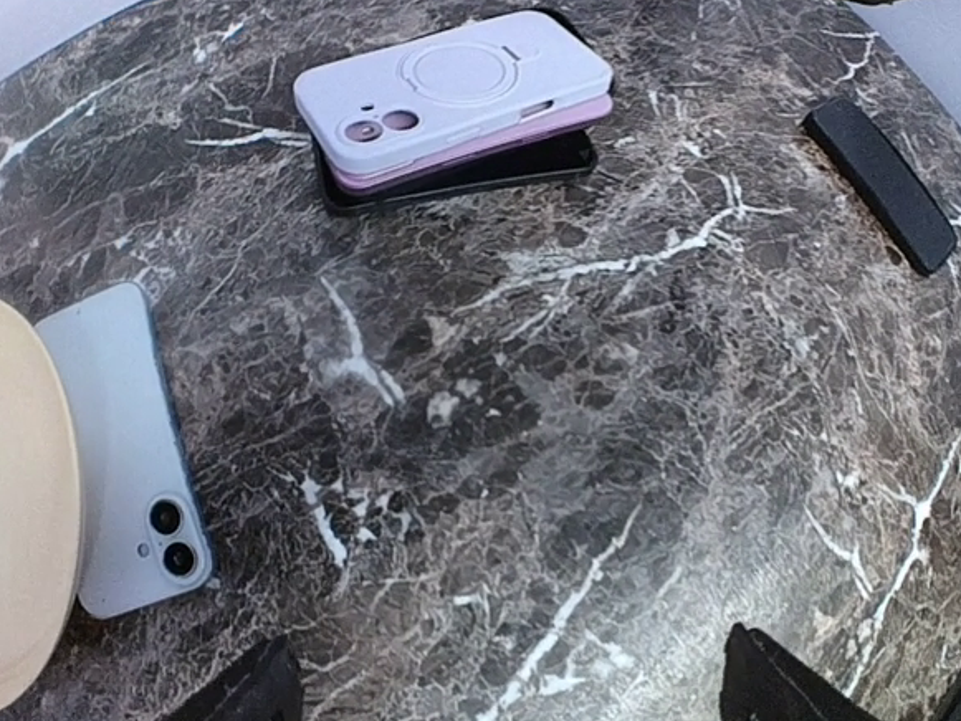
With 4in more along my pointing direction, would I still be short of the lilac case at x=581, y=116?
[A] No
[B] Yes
[B] Yes
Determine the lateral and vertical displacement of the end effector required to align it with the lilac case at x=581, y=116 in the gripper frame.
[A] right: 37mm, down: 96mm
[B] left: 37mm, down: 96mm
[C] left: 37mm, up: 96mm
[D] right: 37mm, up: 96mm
[D] right: 37mm, up: 96mm
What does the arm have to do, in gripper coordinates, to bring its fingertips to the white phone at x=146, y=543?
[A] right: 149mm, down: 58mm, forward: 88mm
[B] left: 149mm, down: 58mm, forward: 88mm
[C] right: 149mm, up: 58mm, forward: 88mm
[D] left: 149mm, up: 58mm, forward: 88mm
[B] left: 149mm, down: 58mm, forward: 88mm
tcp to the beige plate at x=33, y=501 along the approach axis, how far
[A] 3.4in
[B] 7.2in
[A] 3.4in
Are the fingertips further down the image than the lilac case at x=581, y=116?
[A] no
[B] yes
[B] yes
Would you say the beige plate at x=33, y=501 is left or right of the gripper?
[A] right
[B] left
[B] left
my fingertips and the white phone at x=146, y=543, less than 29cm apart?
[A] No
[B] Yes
[B] Yes
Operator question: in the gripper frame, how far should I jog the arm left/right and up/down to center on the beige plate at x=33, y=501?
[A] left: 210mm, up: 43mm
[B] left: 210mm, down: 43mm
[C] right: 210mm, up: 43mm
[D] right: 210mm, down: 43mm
[B] left: 210mm, down: 43mm
